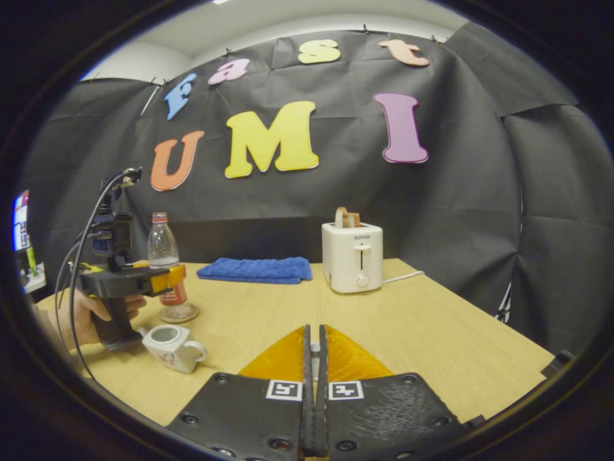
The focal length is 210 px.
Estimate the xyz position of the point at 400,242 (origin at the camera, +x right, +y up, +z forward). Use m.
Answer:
(0.322, -0.048, 0.653)

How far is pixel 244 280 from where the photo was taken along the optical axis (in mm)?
571

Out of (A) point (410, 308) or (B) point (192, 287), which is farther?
(B) point (192, 287)

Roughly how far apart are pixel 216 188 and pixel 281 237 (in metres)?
0.345

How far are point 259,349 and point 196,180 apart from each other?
0.777 metres

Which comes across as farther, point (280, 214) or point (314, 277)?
point (280, 214)

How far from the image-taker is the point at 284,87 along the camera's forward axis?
66.6 cm

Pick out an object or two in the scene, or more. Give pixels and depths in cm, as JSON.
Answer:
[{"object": "teapot", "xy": [172, 346], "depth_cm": 15.5}]

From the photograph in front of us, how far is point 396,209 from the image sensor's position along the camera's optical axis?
0.625 meters

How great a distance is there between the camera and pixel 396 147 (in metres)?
0.565

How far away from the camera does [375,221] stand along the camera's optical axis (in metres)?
0.650

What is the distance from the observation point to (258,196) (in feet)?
2.330

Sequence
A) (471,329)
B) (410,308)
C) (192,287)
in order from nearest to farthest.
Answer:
(471,329) → (410,308) → (192,287)

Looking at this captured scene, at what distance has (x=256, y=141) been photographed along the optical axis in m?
0.701

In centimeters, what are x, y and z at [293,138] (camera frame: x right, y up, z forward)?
(-5.2, 37.7, 67.0)

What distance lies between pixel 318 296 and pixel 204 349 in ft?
1.011

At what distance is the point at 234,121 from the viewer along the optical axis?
2.337 ft

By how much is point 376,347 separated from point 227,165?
0.803 metres
